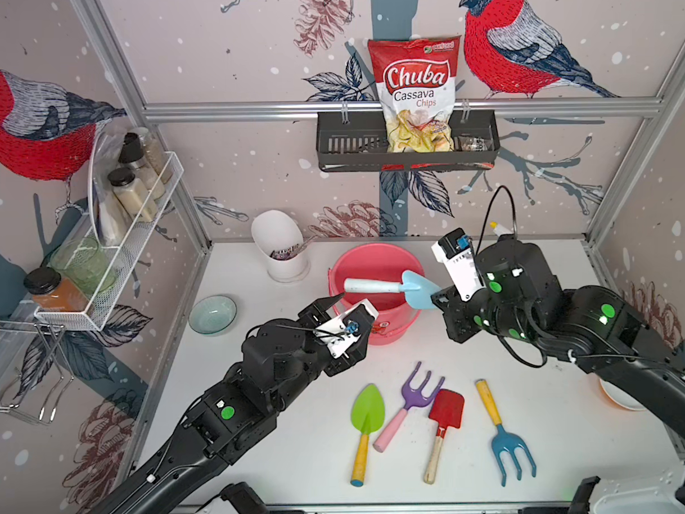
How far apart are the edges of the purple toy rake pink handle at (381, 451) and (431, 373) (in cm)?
20.5
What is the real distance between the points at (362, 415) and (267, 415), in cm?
43.4
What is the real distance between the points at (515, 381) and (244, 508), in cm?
61.1
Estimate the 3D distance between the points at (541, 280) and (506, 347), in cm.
14.9
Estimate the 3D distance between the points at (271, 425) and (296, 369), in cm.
7.9
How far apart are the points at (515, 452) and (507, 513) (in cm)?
11.1
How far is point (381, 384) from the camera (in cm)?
93.4
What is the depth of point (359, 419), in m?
0.889
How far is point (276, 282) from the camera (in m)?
1.124
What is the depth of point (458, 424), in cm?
85.8
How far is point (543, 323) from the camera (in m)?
0.450
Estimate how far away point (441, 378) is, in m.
0.935
